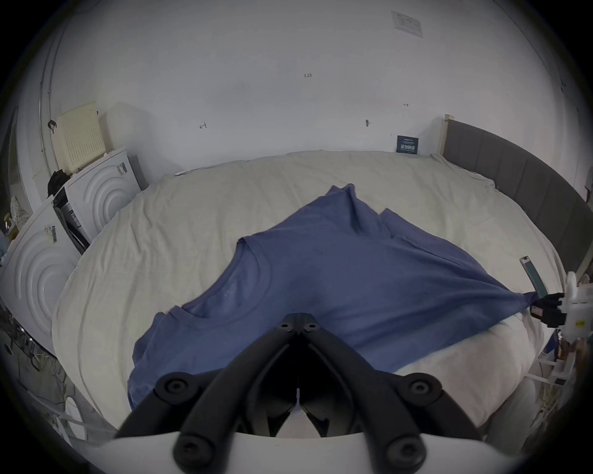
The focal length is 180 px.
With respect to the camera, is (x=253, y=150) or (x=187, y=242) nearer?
(x=187, y=242)

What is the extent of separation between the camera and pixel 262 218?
0.414 meters

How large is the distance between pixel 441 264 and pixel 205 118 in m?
1.240

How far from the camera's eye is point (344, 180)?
55.3cm

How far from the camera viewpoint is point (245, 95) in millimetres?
742

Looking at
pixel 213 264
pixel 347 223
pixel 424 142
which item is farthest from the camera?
pixel 424 142

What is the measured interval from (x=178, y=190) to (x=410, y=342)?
2.966 ft

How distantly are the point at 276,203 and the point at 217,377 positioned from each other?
1.442 ft

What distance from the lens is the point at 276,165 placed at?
741mm

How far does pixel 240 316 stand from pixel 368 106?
116.0cm

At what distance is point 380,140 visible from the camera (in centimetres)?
91.8

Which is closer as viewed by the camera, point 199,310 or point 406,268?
point 199,310

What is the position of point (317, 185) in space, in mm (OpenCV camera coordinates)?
(64, -164, 534)

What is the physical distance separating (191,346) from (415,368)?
0.305 metres

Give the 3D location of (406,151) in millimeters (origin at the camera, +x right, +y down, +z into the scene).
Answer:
(742, -580, 946)

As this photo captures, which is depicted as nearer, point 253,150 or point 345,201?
point 345,201

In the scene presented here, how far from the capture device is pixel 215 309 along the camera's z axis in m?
0.232

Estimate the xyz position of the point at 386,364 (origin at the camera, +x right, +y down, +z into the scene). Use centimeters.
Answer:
(11.3, 16.0, 16.4)

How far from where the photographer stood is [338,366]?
57mm

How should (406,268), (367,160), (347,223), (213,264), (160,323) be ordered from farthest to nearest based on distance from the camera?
(367,160)
(347,223)
(213,264)
(406,268)
(160,323)

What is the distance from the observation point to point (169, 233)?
40.5cm

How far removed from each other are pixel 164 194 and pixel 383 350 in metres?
0.925

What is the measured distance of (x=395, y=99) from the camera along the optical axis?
2.421 feet
